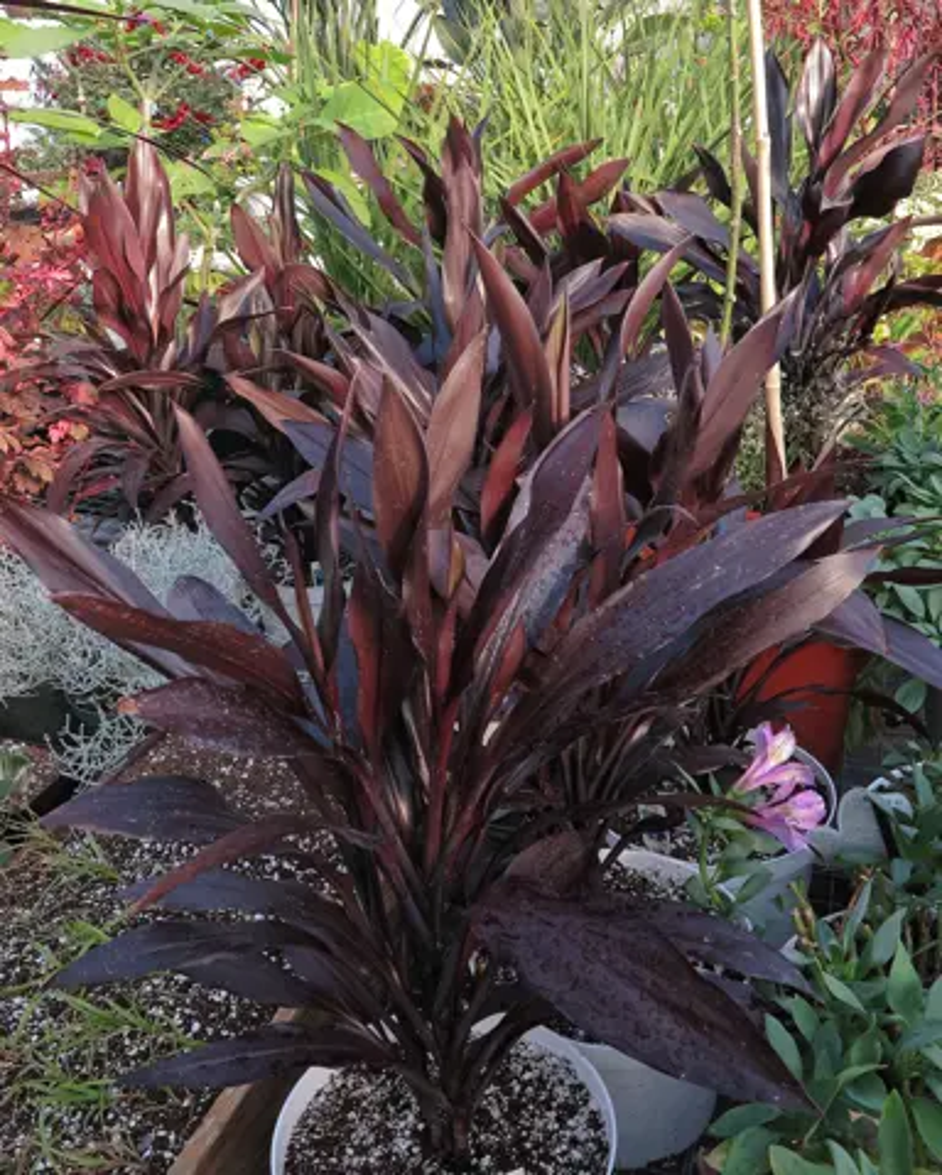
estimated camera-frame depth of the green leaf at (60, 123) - 76 inches
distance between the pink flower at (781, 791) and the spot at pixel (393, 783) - 11 inches
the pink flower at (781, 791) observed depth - 43 inches
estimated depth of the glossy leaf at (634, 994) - 32 inches
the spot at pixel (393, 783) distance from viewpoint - 37 inches
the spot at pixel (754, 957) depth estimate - 37 inches
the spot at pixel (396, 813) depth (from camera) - 37 inches
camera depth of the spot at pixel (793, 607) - 36 inches
